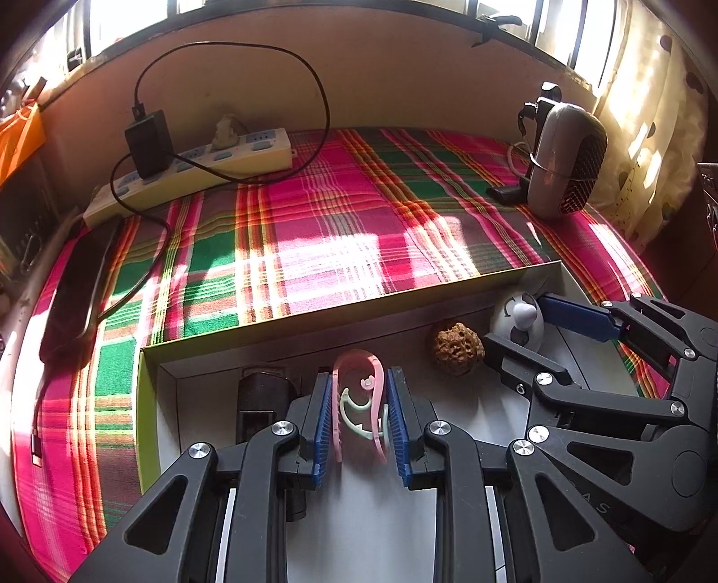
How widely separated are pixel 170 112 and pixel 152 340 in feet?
1.051

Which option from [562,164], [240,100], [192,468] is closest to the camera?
[192,468]

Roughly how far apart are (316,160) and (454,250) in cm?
18.1

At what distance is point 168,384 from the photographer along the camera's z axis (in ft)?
0.362

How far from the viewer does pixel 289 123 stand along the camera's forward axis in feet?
1.042

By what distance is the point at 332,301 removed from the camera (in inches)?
6.25

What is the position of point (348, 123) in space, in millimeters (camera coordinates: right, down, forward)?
(-15, -266, 343)

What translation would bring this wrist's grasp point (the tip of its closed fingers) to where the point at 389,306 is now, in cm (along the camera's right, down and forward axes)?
(1.4, -3.4, -0.5)

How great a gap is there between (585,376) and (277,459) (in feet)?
0.609

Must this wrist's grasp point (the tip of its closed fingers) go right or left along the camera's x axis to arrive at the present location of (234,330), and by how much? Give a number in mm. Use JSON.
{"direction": "left", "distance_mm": 51}

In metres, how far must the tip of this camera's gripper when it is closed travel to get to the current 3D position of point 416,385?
0.029

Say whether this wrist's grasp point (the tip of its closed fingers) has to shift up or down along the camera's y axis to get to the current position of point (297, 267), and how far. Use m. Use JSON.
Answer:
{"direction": "up", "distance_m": 0.059}

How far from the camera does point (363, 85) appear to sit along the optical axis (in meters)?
0.298

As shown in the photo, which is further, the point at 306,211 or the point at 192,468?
the point at 306,211

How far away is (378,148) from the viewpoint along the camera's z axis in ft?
0.992

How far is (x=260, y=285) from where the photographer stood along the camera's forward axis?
0.161 metres

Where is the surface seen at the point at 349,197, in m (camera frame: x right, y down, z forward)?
(-0.008, -0.091, 0.223)

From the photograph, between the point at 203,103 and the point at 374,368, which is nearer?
the point at 374,368

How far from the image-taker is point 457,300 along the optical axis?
0.141m

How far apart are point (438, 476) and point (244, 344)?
9.3 cm

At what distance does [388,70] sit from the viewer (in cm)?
28.2

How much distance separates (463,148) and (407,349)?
0.345m

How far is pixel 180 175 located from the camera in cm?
21.0

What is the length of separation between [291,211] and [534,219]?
9.56 inches

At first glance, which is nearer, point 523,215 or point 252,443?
point 252,443

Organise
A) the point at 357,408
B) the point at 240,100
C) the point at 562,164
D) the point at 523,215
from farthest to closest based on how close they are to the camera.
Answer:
the point at 240,100, the point at 523,215, the point at 562,164, the point at 357,408

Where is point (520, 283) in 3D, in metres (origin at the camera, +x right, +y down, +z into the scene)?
(0.099, -0.013, 0.150)
